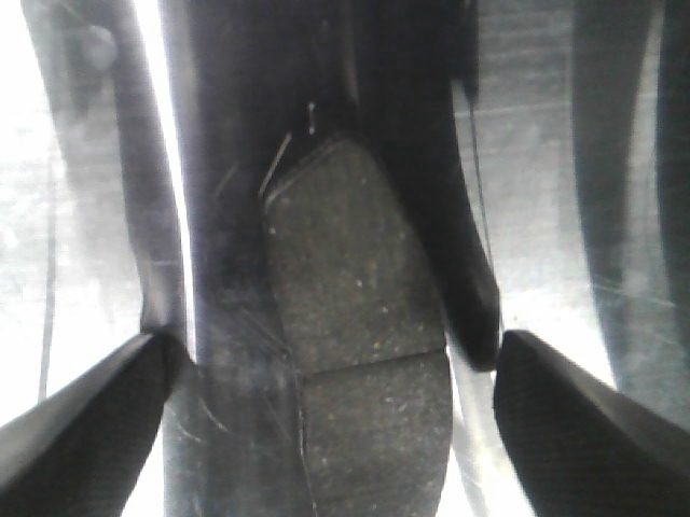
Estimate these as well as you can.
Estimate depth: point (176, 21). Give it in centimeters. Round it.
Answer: 11 cm.
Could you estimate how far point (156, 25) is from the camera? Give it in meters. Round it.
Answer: 0.11 m.
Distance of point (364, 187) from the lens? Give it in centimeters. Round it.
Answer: 11 cm.
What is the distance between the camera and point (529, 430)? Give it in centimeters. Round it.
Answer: 10 cm.
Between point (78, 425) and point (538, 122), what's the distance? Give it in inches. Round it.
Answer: 4 in.
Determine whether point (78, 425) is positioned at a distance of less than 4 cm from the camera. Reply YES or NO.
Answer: NO.
